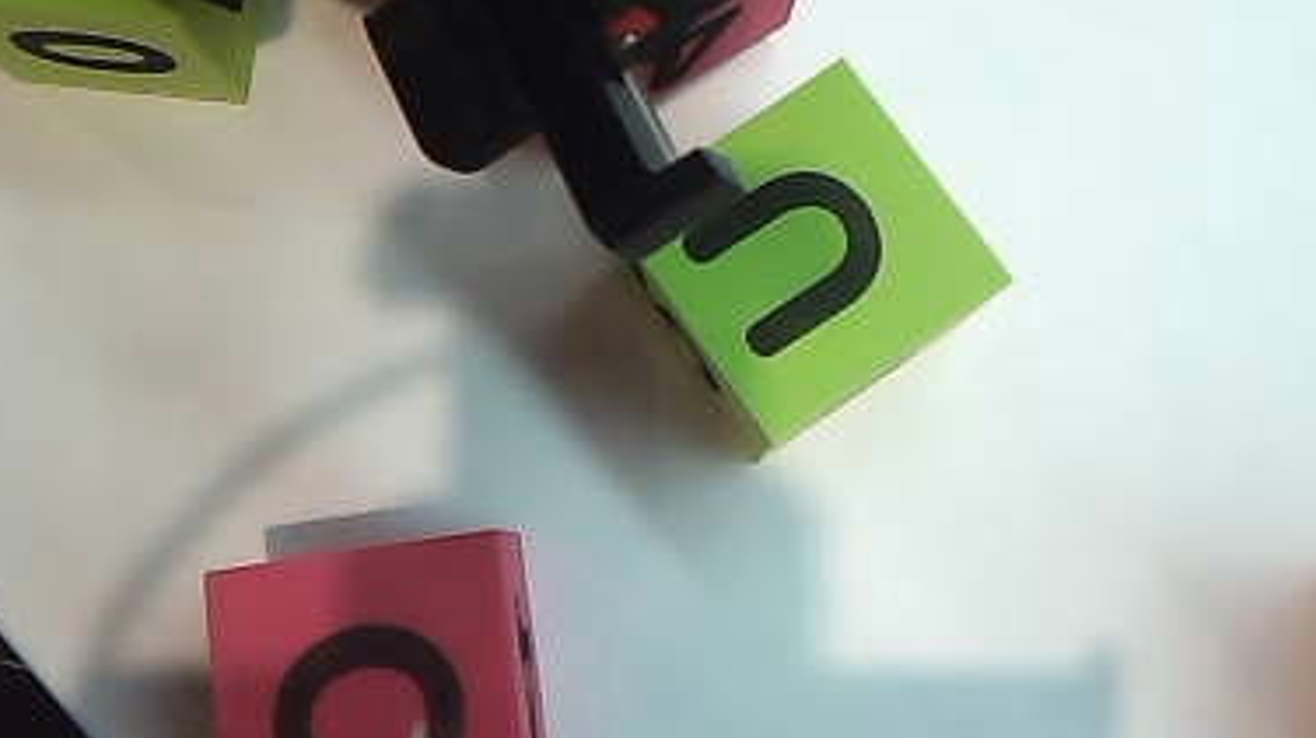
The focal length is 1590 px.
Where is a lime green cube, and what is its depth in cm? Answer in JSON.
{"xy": [845, 260], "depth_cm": 27.8}
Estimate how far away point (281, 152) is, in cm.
33.7
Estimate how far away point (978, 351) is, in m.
0.325
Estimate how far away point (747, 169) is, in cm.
28.2
